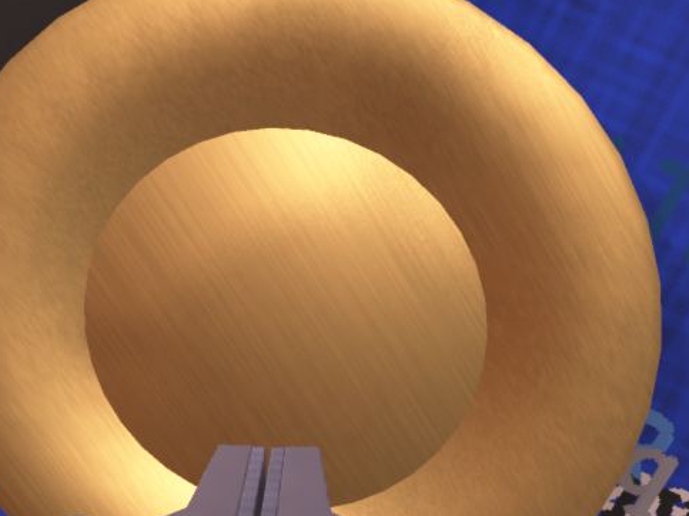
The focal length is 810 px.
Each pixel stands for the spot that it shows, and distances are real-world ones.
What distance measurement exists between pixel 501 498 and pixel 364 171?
0.115 m

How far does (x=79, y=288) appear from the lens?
0.855 feet

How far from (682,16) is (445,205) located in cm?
8.4

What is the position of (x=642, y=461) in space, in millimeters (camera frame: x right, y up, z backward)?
(98, -67, -269)

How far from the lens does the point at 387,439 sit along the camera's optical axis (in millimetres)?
268

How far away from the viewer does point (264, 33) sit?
0.228m

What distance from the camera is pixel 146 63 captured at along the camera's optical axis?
232 mm

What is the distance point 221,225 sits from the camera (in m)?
0.253

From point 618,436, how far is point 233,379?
4.82 inches

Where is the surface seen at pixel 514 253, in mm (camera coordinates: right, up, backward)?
(51, 1, -244)

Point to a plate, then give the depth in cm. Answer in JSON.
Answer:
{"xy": [293, 261], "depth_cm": 25.4}

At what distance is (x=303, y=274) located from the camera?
10.04 inches

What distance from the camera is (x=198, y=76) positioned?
0.769 ft

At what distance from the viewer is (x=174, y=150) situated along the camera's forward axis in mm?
247
